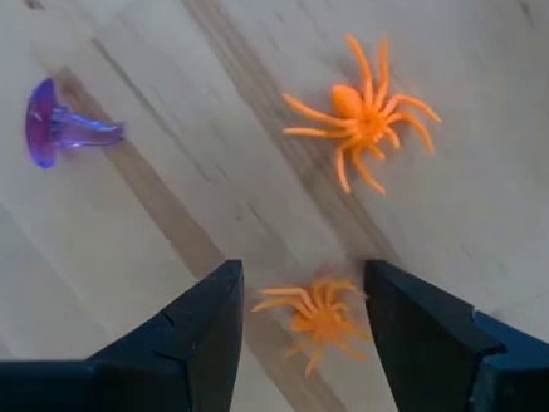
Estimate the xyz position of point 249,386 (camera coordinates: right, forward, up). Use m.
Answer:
(-0.008, 0.134, -0.060)

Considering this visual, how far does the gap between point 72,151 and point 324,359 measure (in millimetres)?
97

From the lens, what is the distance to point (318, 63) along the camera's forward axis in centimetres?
9.5

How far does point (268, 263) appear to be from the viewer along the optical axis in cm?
11.7

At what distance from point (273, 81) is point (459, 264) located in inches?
2.59

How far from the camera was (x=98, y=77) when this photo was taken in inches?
4.26

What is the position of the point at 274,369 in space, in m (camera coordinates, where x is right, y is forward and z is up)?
(0.000, 0.130, -0.052)

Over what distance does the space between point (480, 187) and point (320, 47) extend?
0.050m

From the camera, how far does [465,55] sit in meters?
0.088

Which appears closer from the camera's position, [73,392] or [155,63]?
[73,392]

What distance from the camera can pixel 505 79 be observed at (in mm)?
88

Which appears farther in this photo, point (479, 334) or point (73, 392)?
point (479, 334)

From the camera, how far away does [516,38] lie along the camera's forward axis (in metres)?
0.085

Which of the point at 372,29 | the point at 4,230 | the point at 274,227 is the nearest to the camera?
the point at 372,29

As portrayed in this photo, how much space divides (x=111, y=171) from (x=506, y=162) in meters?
0.103

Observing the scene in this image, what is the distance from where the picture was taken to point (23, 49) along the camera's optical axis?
0.361 ft

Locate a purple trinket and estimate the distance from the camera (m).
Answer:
(59, 128), 0.114 m

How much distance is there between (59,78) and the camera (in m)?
0.111
